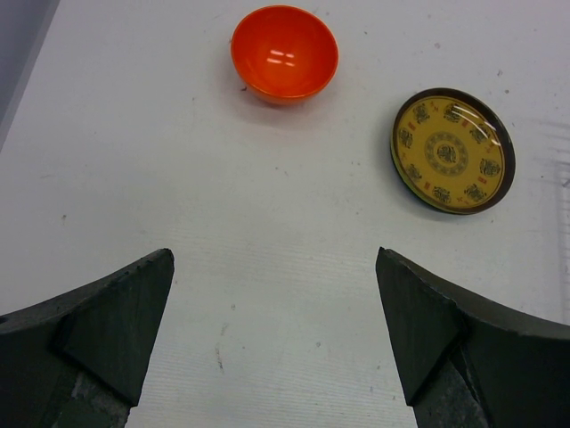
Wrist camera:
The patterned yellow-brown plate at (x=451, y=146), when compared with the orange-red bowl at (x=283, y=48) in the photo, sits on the right.
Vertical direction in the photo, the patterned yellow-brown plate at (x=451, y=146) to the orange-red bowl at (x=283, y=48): up.
